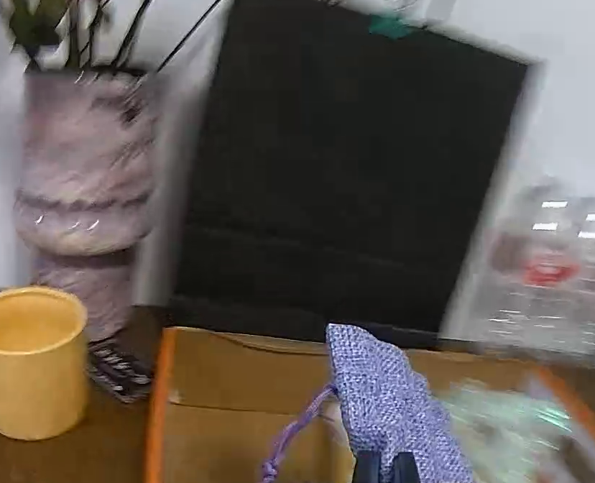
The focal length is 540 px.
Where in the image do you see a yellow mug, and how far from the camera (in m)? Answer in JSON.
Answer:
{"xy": [24, 361], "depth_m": 0.316}

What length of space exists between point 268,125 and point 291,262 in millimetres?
117

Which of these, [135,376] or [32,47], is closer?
[32,47]

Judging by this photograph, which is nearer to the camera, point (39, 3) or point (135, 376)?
point (39, 3)

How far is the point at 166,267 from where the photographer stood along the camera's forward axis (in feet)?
1.813

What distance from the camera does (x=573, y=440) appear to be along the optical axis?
0.370 metres

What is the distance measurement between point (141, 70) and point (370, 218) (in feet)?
0.738

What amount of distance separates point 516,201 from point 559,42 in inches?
7.40

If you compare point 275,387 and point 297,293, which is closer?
point 275,387

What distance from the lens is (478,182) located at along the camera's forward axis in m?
0.430

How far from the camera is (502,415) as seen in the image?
1.263 ft

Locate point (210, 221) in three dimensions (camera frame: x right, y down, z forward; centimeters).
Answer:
(-7.1, -1.7, 43.3)

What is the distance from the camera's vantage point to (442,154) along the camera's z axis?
16.62 inches

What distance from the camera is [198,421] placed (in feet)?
1.289

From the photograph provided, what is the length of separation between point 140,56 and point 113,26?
0.043 m

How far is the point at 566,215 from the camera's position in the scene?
1.809 feet

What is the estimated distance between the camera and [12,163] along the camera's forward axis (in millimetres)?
505

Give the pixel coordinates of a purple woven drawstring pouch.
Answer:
(392, 409)

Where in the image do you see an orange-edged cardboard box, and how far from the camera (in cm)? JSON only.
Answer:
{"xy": [248, 416], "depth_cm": 40.9}

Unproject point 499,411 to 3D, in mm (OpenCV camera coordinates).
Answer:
(159, 133, 389)
